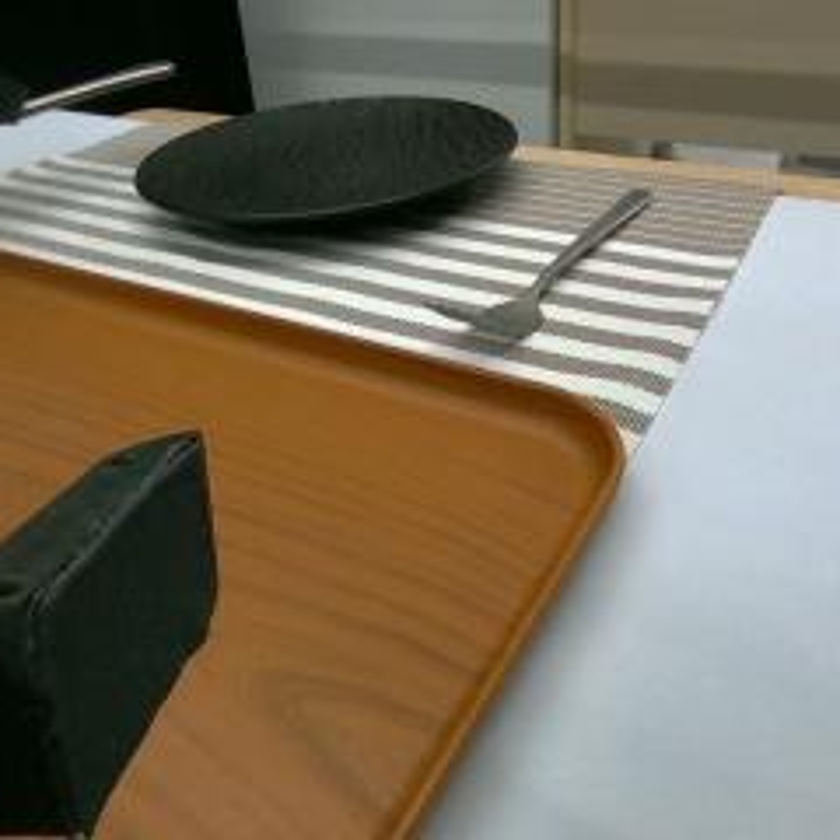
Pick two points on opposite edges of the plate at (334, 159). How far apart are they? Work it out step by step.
Physical size: about 20.3 cm
Edges: (138, 187), (515, 133)
Size in the image = sqrt((515 - 138)^2 + (187 - 133)^2) = 381 px
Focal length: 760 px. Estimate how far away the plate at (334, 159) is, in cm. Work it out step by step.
Depth = focal length * physical size / size in the image = 760 * 20.3 / 381 = 40.5 cm
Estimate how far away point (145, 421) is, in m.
0.25
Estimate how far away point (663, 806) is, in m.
0.14
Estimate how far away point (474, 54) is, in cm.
145.9
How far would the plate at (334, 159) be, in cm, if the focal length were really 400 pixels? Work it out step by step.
Depth = focal length * physical size / size in the image = 400 * 20.3 / 381 = 21.3 cm
